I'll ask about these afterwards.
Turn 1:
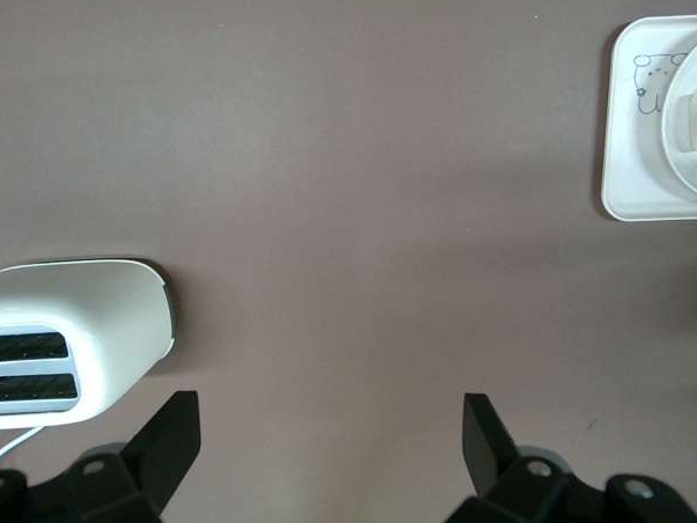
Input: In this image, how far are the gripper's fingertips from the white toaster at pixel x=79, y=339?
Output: 34.0 centimeters
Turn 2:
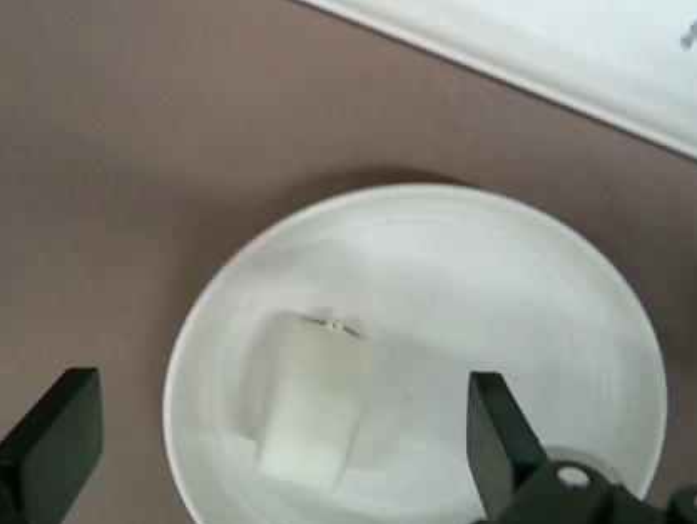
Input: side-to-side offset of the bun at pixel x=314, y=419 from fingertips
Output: right by 0.7 centimeters
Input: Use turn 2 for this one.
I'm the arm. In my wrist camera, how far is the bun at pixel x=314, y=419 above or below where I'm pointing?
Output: down by 4.3 centimeters
